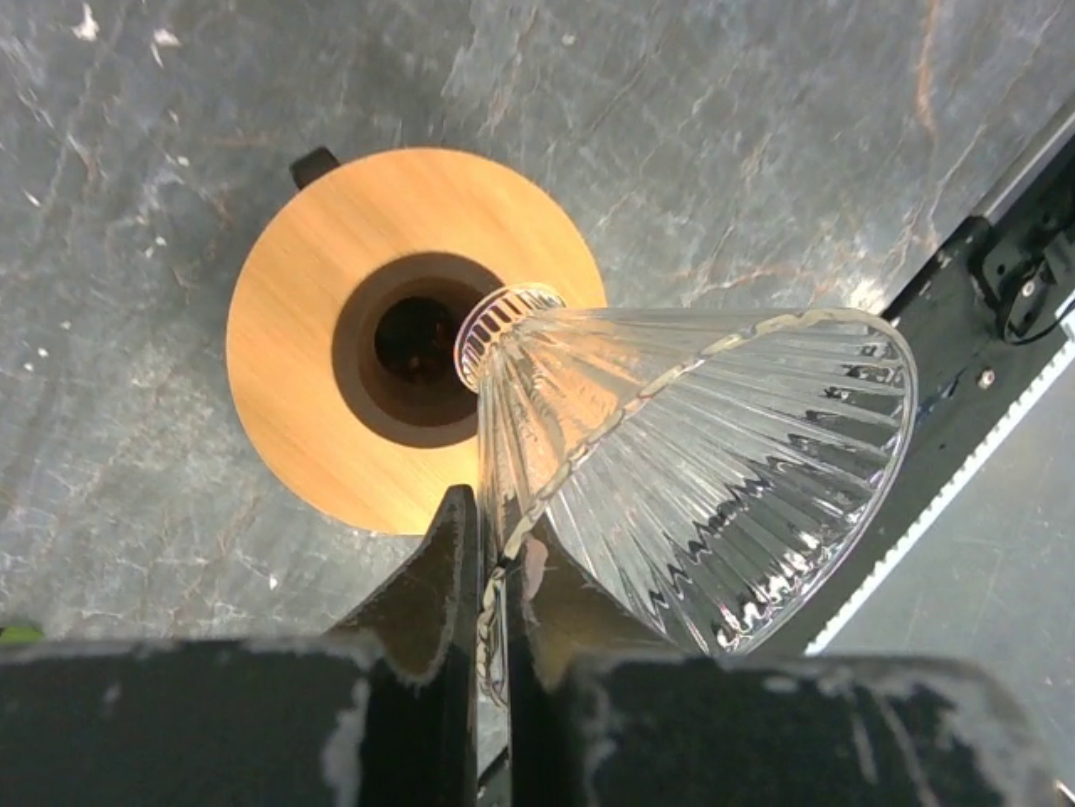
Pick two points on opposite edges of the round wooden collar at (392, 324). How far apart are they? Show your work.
Actual span ≈ 11.5 cm
Endpoints: (281, 480), (506, 168)
Span in the image = √((506 − 281)² + (480 − 168)²) = 385 px
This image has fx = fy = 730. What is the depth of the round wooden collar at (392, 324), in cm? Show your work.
Depth = focal length × actual span / span in the image = 730 × 11.5 / 385 = 21.8 cm
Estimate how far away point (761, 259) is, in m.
0.366
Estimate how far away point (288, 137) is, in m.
0.282
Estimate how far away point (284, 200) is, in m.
0.287
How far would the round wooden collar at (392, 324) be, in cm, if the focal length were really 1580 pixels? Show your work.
Depth = focal length × actual span / span in the image = 1580 × 11.5 / 385 = 47.2 cm
